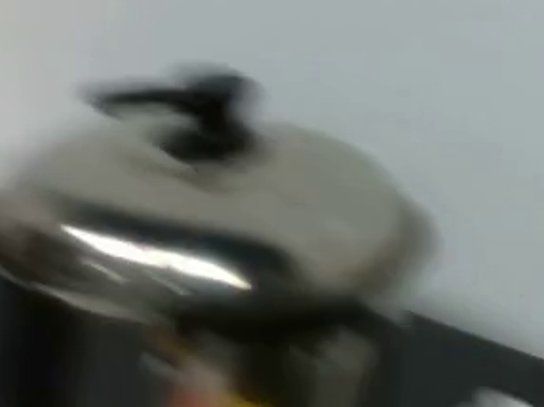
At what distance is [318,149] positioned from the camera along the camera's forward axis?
62.4 cm

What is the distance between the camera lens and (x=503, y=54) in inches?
27.60

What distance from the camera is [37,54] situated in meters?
0.958

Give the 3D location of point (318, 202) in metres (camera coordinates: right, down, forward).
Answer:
(0.023, 0.000, 0.558)

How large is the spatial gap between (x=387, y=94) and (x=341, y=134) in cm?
4.8

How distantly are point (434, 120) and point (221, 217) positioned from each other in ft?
0.874

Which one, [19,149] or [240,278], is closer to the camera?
[240,278]

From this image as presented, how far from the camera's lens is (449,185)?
74.7 cm

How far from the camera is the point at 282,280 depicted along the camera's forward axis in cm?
49.7

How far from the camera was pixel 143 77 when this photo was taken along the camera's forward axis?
2.925ft

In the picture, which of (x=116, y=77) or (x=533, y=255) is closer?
(x=533, y=255)

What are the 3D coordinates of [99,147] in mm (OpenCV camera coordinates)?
(-85, -28, 579)

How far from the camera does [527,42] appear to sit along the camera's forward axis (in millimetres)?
690

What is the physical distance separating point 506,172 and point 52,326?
1.083 ft

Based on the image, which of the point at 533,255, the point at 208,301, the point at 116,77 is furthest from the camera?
the point at 116,77

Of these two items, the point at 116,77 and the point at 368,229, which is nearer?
the point at 368,229

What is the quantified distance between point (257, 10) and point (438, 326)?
251mm

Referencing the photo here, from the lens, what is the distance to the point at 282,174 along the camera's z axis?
0.581m

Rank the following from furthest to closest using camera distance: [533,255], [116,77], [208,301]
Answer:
[116,77] → [533,255] → [208,301]

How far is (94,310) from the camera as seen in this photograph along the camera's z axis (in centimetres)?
49.6

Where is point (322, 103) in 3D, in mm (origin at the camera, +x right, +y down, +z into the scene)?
(35, -69, 795)

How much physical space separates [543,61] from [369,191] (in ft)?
0.549

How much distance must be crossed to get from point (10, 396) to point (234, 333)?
4.84 inches
